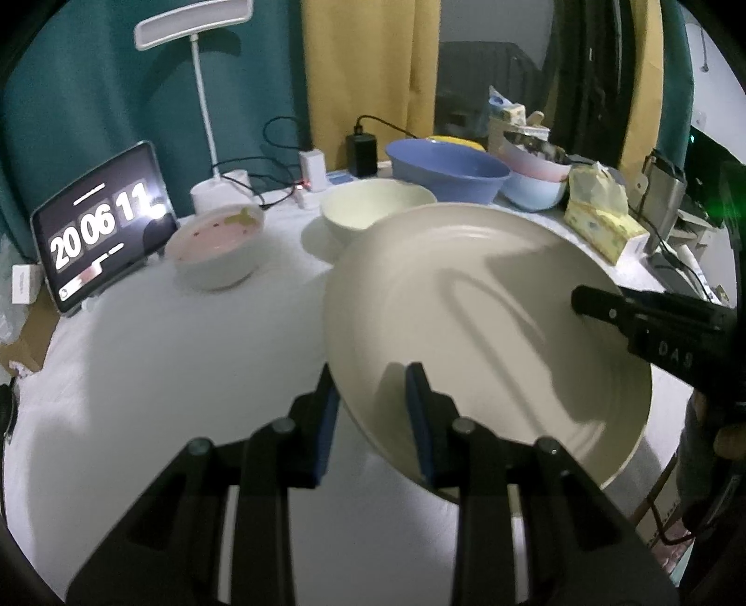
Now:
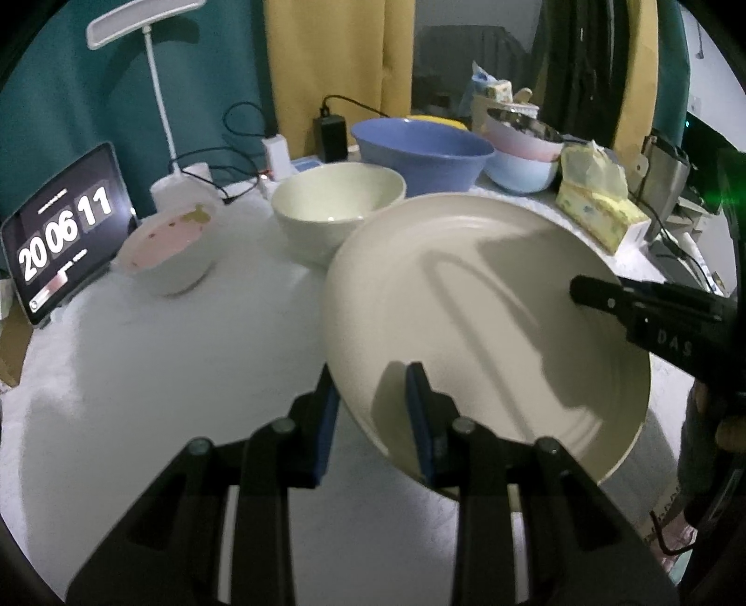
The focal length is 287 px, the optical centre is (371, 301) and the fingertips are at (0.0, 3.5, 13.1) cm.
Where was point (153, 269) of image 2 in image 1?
[197, 264]
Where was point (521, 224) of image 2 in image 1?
[534, 237]
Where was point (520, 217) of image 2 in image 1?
[532, 231]
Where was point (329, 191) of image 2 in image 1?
[368, 203]
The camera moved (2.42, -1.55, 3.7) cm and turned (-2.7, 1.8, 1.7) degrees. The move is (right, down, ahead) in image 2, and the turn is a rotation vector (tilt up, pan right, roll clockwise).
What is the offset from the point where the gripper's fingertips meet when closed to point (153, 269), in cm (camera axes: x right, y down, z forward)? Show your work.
Match in image 1: (197, 264)
Lens distortion: too large to triangulate
Depth by eye ~ 19.2 cm
Right of the camera ~ -18.6 cm
Down from the camera ~ -2.7 cm
Offset = (right, down, depth) - fingertips = (-18.6, -2.7, 19.2) - (0.0, 3.5, 13.1) = (-18.6, -6.2, 6.1) cm
Would closing now pinch that exact spot? no
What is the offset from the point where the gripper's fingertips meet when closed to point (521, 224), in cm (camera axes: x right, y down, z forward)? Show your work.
Match in image 1: (534, 237)
Lens distortion: too large to triangulate
Depth by eye ~ 18.8 cm
Right of the camera ~ 11.3 cm
Down from the camera ~ -5.8 cm
Offset = (right, down, depth) - fingertips = (11.3, -5.8, 18.8) - (0.0, 3.5, 13.1) = (11.3, -9.3, 5.7) cm
Would closing now pinch that exact spot? no
